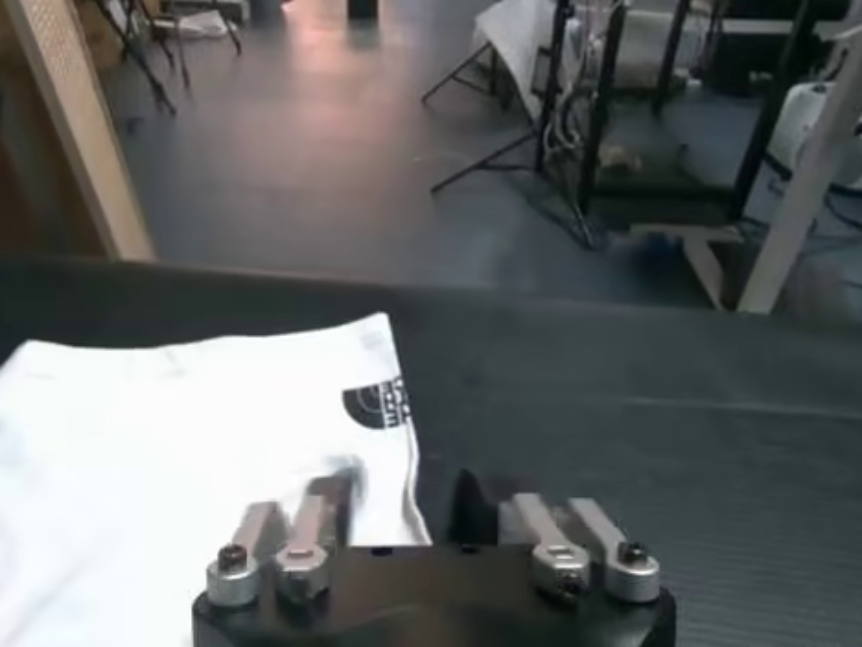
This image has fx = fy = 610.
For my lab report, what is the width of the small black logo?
1.0in
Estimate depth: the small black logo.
10.2in
